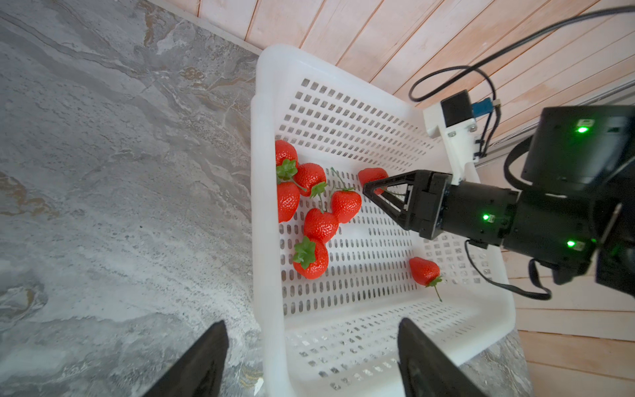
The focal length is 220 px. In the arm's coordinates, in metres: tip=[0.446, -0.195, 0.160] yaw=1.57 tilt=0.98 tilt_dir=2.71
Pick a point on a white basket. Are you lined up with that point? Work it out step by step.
White basket: pixel (329, 320)
Going straight down, the gripper lands at: (272, 321)
Gap right in the image ≈ 0.112 m
Gap up in the image ≈ -0.010 m
Image right, in the arm's axes = (cos(yaw), sin(yaw)) = (cos(1.57), sin(1.57)) = (0.001, 1.000)
Image up, in the arm's axes = (-sin(yaw), cos(yaw)) = (-1.000, 0.001)
Move = gap right * image right + gap up * image up = 0.112 * (0.001, 1.000) + (-0.010) * (-1.000, 0.001) = (0.010, 0.112) m
Goal = tip + move = (0.446, -0.195) + (0.010, 0.112) = (0.456, -0.083) m
Length of the move = sqrt(0.010^2 + 0.112^2) = 0.112 m
Lined up (within 0.02 m)? 0.112 >= 0.02, so no
